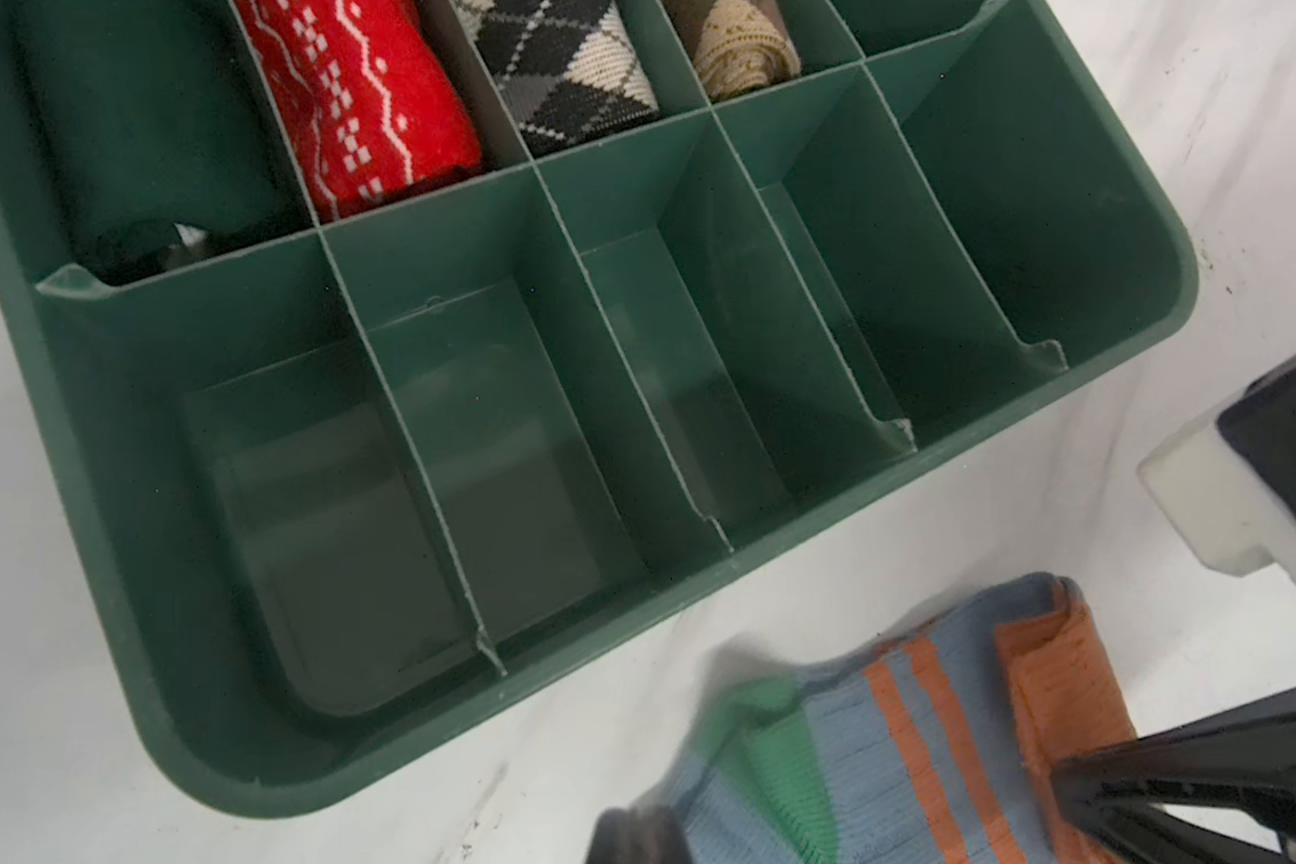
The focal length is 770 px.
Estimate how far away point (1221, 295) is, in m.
0.358
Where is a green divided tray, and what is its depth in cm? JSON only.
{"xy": [448, 430], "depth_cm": 25.3}
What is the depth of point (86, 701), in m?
0.212
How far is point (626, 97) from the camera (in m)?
0.243
